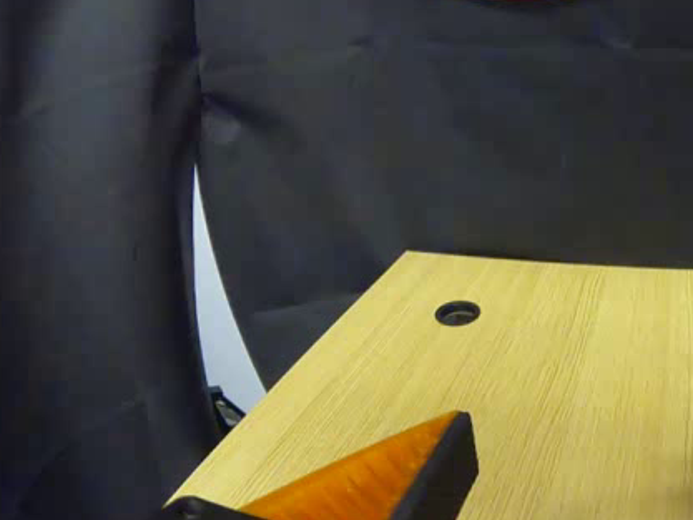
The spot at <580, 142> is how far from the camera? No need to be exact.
59 cm.

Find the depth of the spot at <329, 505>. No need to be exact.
12 cm.

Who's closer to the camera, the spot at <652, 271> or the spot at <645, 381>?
The spot at <645, 381>.

